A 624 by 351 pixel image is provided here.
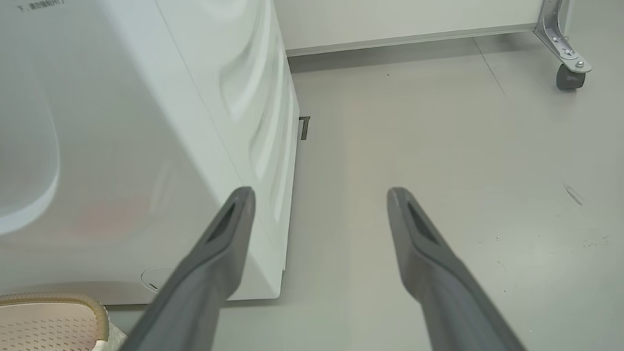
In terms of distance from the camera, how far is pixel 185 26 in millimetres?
278

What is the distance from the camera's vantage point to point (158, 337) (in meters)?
0.061

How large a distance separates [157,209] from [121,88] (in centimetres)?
12.9

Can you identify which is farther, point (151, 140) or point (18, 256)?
point (18, 256)

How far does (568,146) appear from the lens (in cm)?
61.7

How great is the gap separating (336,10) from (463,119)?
1.209ft

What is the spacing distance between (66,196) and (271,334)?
0.307 meters

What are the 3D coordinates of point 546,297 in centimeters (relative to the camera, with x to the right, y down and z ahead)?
(30.8, 16.1, 44.1)

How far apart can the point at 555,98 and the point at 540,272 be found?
425mm

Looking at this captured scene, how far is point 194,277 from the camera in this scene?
7.4 centimetres

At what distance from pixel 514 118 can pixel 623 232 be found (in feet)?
0.941

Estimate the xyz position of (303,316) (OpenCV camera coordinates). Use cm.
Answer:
(-1.4, 19.9, 47.3)

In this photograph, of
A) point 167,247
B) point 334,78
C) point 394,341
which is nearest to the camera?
point 167,247

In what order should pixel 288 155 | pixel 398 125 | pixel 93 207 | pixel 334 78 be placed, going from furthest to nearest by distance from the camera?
pixel 334 78 > pixel 398 125 > pixel 288 155 > pixel 93 207

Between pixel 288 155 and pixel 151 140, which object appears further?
pixel 288 155

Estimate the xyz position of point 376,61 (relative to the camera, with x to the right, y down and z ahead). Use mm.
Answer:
(166, -305, 920)

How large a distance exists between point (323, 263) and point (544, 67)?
695mm

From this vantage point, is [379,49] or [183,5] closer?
[183,5]

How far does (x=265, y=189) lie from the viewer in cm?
45.1

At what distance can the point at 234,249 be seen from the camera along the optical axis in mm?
85

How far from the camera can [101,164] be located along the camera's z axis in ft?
0.879

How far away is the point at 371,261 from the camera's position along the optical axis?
0.518 metres

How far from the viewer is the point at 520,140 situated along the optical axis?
64.8 centimetres
